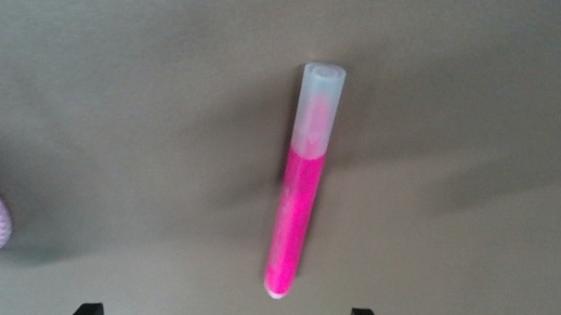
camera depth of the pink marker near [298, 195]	19.4 centimetres.
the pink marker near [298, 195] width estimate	1.6 centimetres.
